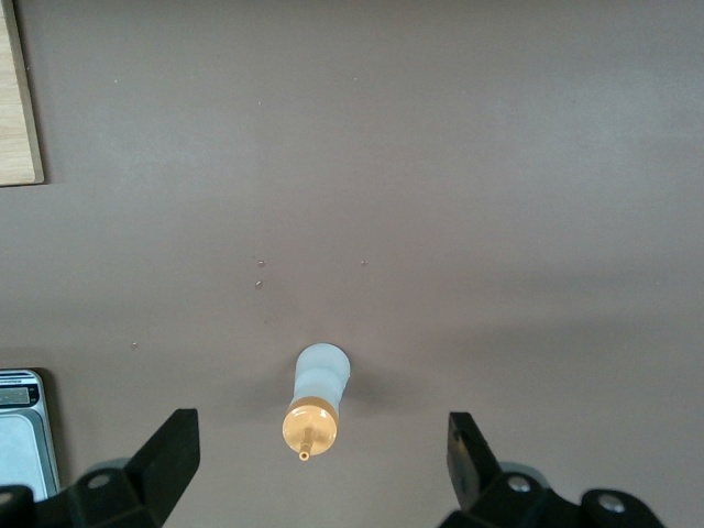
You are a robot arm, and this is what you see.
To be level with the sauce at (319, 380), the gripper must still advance 296 mm.
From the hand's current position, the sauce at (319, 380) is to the left.
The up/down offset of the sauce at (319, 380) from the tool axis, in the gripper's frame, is 101 mm down.
